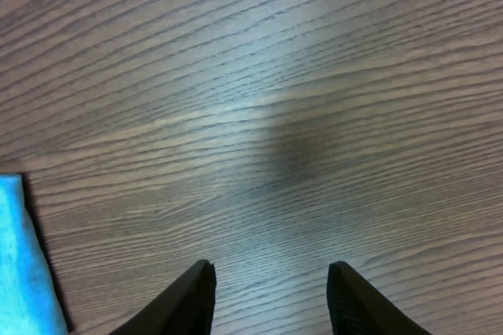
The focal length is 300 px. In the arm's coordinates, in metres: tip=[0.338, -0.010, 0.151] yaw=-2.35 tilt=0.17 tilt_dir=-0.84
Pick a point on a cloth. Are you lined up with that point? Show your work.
Cloth: pixel (17, 305)
Spot straight below the gripper: (269, 158)
Error right in the picture: about -0.224 m
Error up in the picture: about -0.132 m
Picture right, in the arm's axes = (cos(yaw), sin(yaw)) = (cos(-2.35), sin(-2.35)) = (-0.703, -0.711)
Picture up, in the arm's axes = (-sin(yaw), cos(yaw)) = (0.711, -0.703)
Move = error right * picture right + error up * picture up = -0.224 * (-0.703, -0.711) + (-0.132) * (0.711, -0.703) = (0.064, 0.252) m
Target = tip + move = (0.338, -0.010) + (0.064, 0.252) = (0.402, 0.242) m
Length of the move = sqrt(0.064^2 + 0.252^2) = 0.260 m
Lined up (within 0.02 m)? 0.260 >= 0.02, so no
